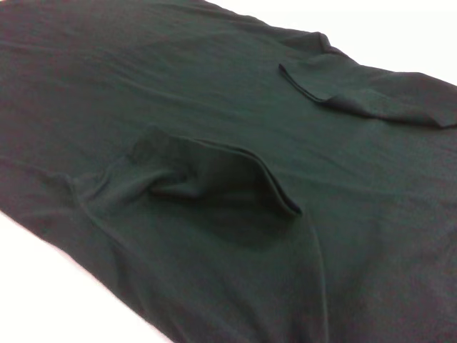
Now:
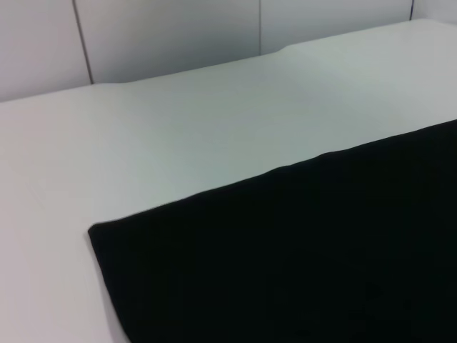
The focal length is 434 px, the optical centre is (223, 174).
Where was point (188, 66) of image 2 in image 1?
out of view
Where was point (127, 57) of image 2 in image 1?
out of view
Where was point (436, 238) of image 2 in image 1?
[167, 51]
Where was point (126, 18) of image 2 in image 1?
out of view
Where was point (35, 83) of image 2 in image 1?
out of view
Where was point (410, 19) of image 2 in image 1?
out of view
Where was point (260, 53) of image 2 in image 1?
out of view
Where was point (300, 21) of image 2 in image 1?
out of view
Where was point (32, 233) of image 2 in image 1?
out of view
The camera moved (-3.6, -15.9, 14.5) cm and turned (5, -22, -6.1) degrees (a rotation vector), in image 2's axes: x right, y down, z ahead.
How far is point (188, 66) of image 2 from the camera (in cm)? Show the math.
Match in image 1: out of view, so can't triangulate
Estimated depth ~ 87.2 cm
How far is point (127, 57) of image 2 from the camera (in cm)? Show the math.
Match in image 1: out of view, so can't triangulate
Estimated depth ~ 81.2 cm
